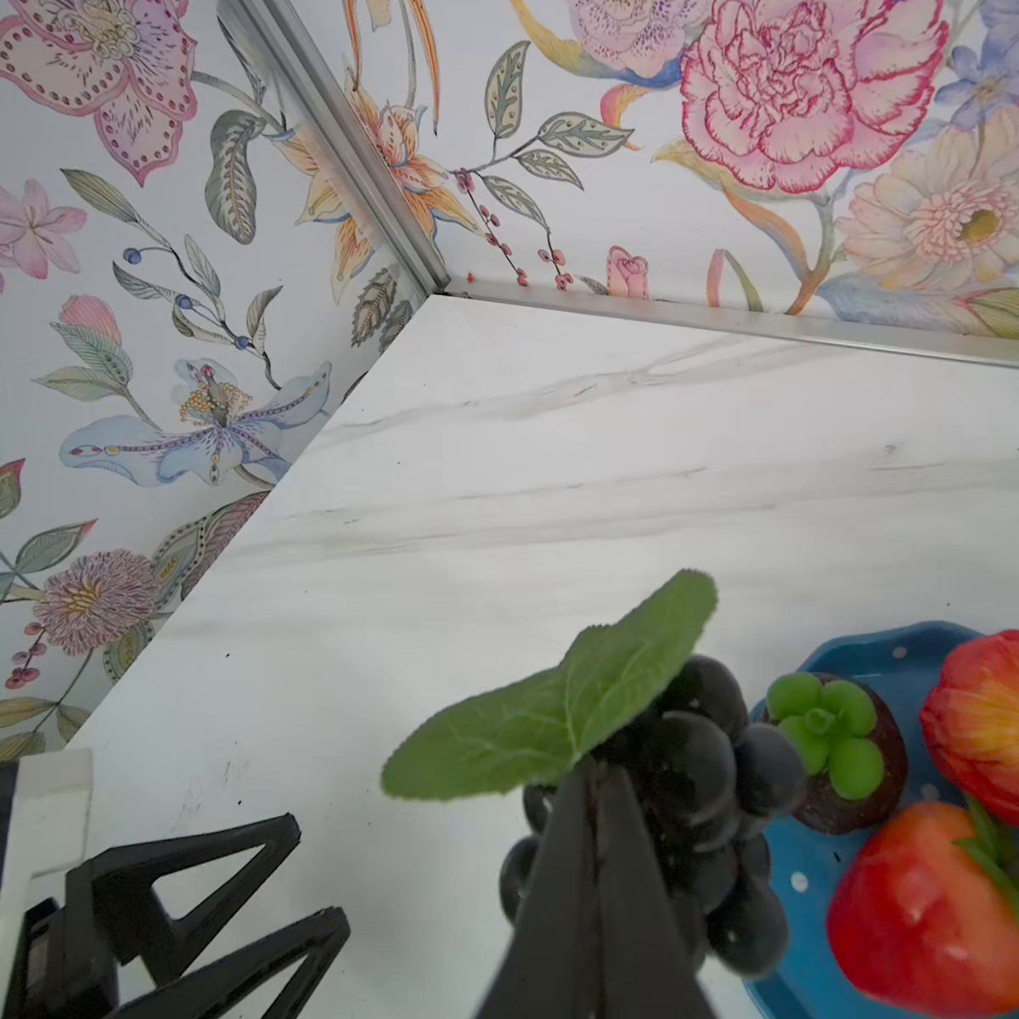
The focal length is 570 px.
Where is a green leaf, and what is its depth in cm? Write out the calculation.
Position in the image: (569, 132)
Edges: (544, 123), (619, 148)
Size in pixels = sqrt((619 - 544)^2 + (148 - 123)^2) = 79 px
Physical size: about 6.5 cm
Depth = focal length * physical size / size in pixels = 570 * 6.5 / 79 = 46.9 cm
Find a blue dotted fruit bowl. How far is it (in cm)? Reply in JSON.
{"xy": [892, 660], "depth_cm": 28.5}
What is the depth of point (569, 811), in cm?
8.2
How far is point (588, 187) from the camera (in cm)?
47.7
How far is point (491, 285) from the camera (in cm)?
63.9
